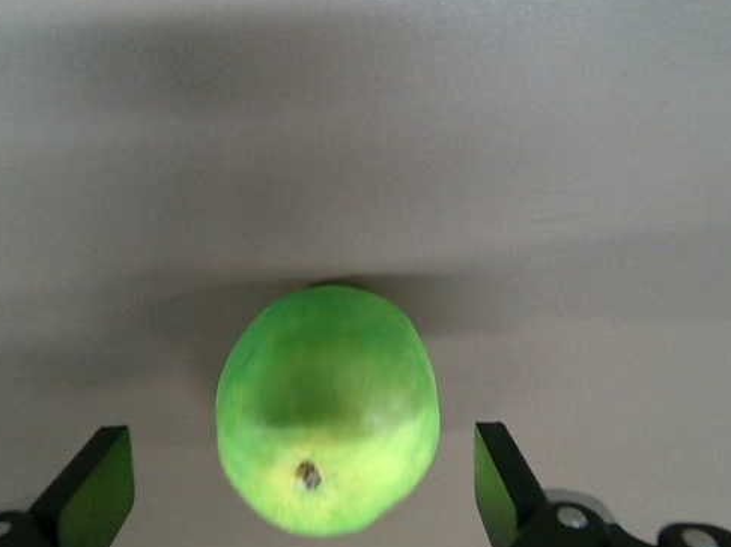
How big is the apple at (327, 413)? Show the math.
True span ≈ 8.7 cm
Endpoints: (327, 286), (327, 535)
Apparent span = 535 − 286 = 249 px
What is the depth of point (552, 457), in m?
0.264
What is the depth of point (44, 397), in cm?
25.5
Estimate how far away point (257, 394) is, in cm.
19.0
